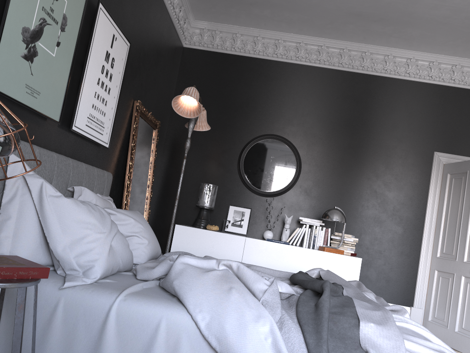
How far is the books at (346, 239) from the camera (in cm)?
551.4
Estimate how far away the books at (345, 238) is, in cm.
553.7
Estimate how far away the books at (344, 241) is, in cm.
550.6
